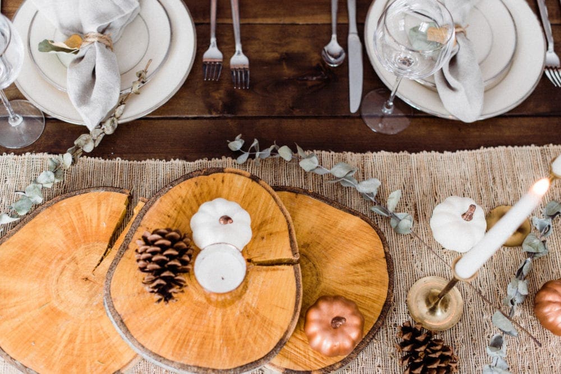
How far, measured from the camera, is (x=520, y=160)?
971mm

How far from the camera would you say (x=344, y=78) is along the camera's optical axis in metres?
0.99

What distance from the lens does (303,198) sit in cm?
84

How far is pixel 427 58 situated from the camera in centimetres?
77

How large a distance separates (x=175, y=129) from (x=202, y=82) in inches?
4.4

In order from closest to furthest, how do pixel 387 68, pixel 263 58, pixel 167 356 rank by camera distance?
pixel 167 356 < pixel 387 68 < pixel 263 58

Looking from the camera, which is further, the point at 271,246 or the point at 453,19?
the point at 453,19

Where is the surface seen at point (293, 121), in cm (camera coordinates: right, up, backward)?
(3, 13, -97)

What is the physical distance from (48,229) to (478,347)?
79 cm

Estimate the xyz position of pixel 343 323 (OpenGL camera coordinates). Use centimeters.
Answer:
(10, -21, -74)

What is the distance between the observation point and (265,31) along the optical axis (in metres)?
1.01

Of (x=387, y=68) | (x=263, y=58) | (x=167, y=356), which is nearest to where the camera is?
(x=167, y=356)

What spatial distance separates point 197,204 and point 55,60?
1.30 ft

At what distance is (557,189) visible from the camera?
964mm

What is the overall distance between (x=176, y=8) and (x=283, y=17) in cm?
23

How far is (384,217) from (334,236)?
0.15m

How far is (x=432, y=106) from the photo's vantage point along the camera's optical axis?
3.02 ft

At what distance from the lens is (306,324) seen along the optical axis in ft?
2.50

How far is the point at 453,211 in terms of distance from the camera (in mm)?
864

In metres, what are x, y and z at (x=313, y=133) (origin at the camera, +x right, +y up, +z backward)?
(0.07, 0.11, -0.97)

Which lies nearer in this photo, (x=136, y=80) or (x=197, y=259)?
(x=197, y=259)

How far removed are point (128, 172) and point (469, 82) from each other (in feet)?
2.19
